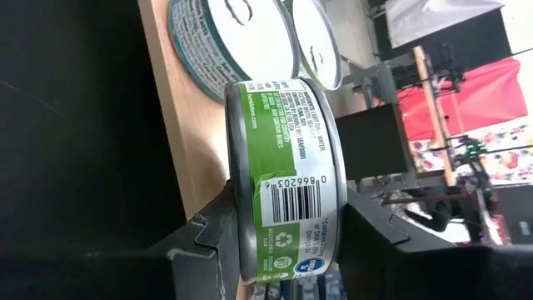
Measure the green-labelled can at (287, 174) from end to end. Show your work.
Actual size ≈ 6.6 cm
Opposite edges: (278, 80), (297, 277)
Size in the image = √((297 - 278)² + (277 - 80)²) = 198 px
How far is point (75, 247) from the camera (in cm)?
13.2
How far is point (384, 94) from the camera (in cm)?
256.0
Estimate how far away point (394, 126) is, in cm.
225.2
